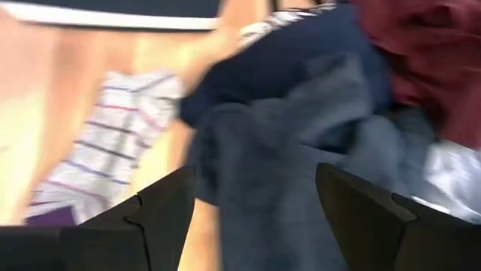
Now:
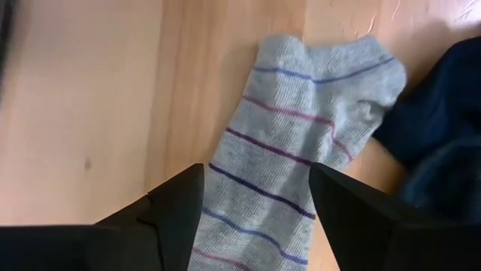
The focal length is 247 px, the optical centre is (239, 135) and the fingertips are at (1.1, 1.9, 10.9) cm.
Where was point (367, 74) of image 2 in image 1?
[159, 84]
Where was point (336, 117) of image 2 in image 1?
[143, 107]
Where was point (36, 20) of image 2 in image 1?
out of view
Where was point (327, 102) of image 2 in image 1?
[136, 100]
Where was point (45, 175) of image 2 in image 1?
out of view
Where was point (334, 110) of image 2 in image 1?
[141, 104]
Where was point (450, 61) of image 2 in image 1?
[209, 73]
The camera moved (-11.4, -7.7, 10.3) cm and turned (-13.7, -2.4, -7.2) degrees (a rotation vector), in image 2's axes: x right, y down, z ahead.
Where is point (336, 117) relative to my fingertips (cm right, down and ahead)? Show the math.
Match in image 1: (143, 107)
Lens distortion: small
With the camera's turn undone = (143, 107) rotated by (13.7, 2.4, 7.2) degrees = (157, 33)
Shift in x = 157 - 336 = -179 px
Pixels from centre = 157 - 239 = -82 px
Depth = (focal length * move right - pixels from centre * move ahead) / shift = (247 * (-11.4) - (-82) * 10.3) / (-179) = (-2815.8 - (-844.6)) / (-179) = -1971.2 / (-179) = 11.0 cm
Right of the camera = (x - centre x) * depth / focal length = (336 - 239) * 11.0 / 247 = 4.3 cm
Down from the camera = (y - centre y) * depth / focal length = (117 - 135) * 11.0 / 247 = -0.8 cm
Offset = (right, down, depth) - fingertips = (4.3, -0.8, 11.0) - (1.1, 1.9, 10.9) = (3.2, -2.7, 0.1) cm
Between the fingers? no
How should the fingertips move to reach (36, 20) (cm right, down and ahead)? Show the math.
Match in image 1: out of view, so can't triangulate
Depth ≈ 10.9 cm
Right of the camera = (x - centre x) * depth / focal length = (36 - 239) * 10.9 / 247 = -9.0 cm
Down from the camera = (y - centre y) * depth / focal length = (20 - 135) * 10.9 / 247 = -5.1 cm
Offset = (right, down, depth) - fingertips = (-9.0, -5.1, 10.9) - (1.1, 1.9, 10.9) = (-10.1, -7.0, 0.0) cm
Between the fingers? no
